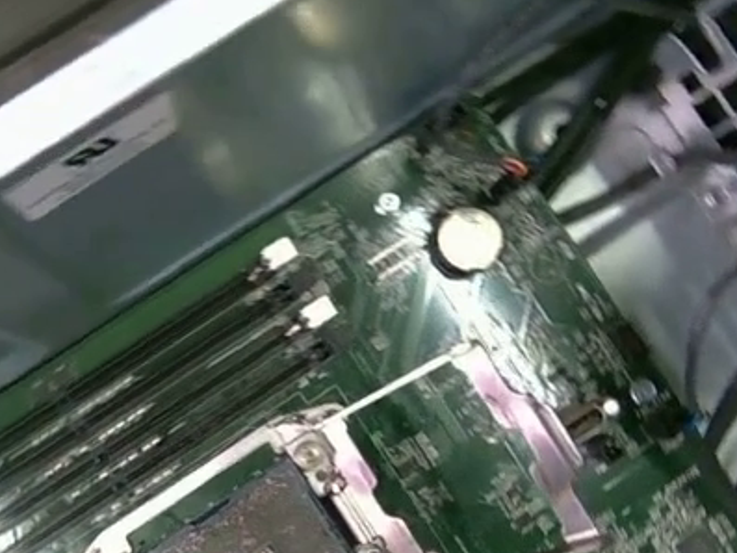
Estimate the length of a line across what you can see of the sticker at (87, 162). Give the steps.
Real size: about 3.0 cm
Endpoints: (15, 209), (172, 109)
Apparent size = sqrt((172 - 15)^2 + (209 - 109)^2) = 186 px
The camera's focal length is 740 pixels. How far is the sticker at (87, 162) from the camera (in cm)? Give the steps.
Distance from the camera = focal length * real size / apparent size = 740 * 3.0 / 186 = 11.9 cm
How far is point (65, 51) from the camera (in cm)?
8.0
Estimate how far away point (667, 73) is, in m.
0.244
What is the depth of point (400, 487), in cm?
23.1
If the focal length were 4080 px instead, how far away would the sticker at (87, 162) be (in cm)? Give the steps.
Distance from the camera = focal length * real size / apparent size = 4080 * 3.0 / 186 = 65.8 cm
